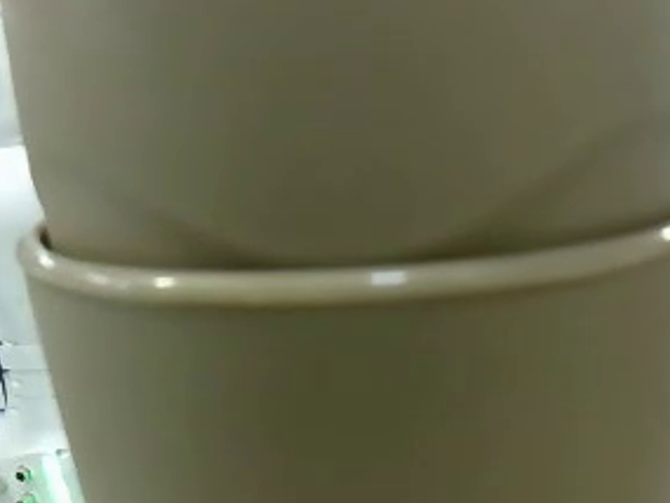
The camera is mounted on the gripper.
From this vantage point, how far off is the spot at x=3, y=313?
0.760 m or so.
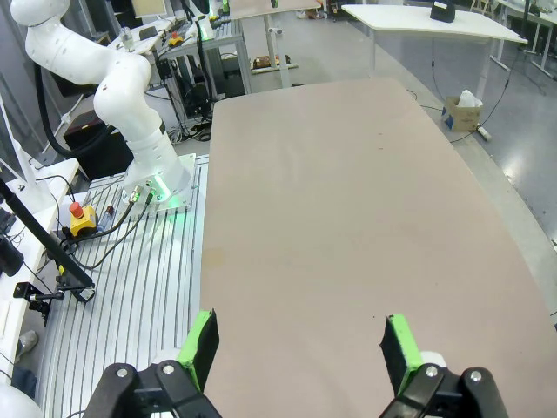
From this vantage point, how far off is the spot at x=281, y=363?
0.426 m or so.
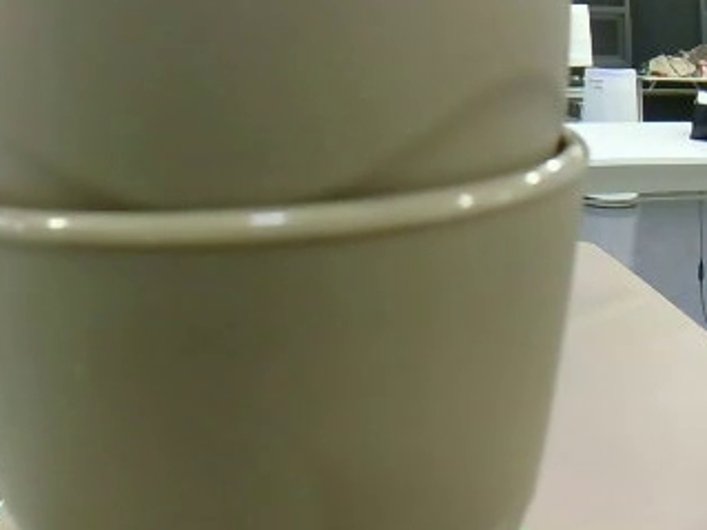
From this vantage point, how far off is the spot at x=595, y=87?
4.844 m or so.
